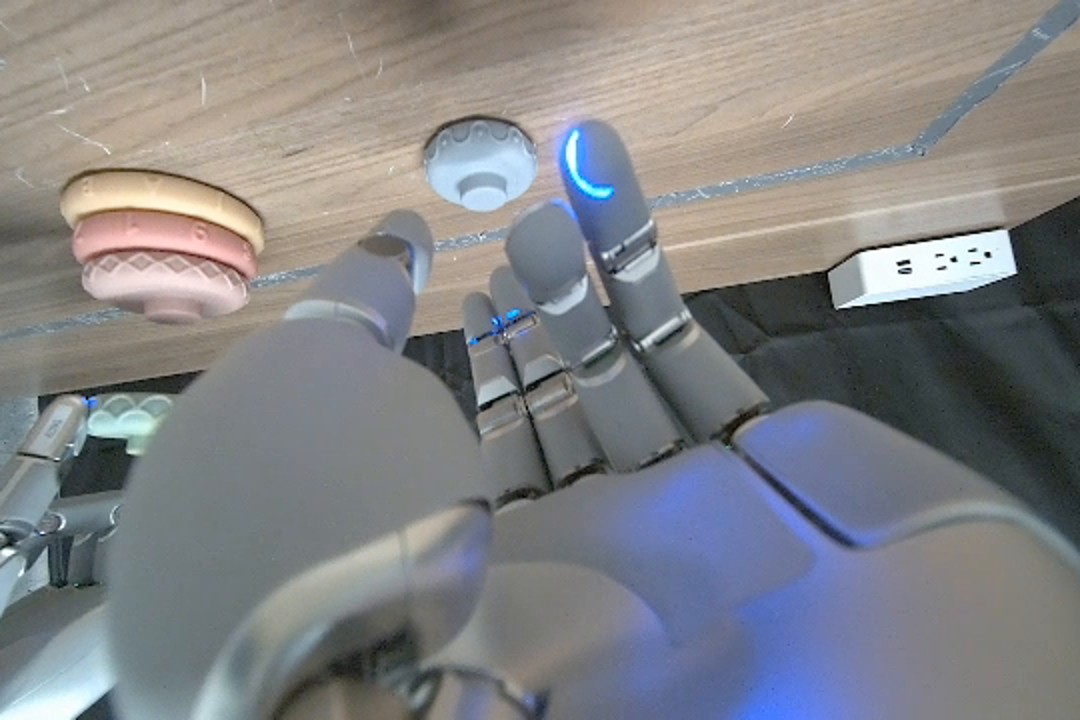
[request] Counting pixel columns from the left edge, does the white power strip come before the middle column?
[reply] no
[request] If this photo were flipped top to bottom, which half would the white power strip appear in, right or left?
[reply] right
